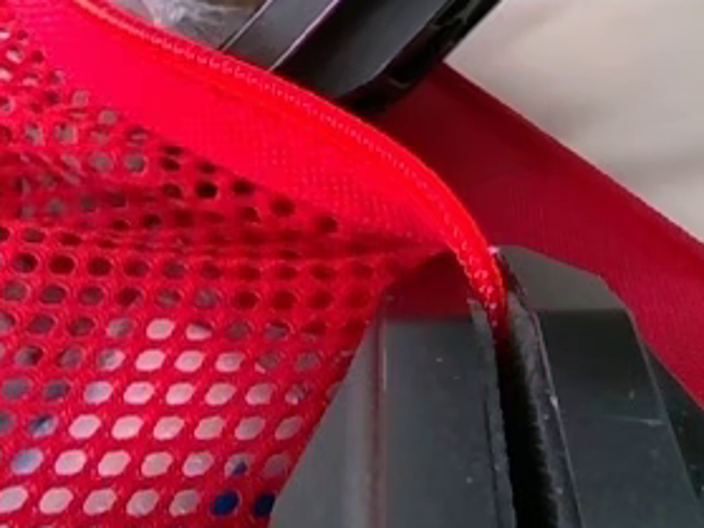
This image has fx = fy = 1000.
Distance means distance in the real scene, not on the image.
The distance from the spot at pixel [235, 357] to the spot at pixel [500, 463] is 54 millimetres.
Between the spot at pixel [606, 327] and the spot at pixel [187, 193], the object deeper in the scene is the spot at pixel [187, 193].
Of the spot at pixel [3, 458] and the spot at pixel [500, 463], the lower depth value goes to the spot at pixel [500, 463].
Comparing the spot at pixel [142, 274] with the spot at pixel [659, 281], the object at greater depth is the spot at pixel [659, 281].
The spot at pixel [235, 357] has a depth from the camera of 112 millimetres.
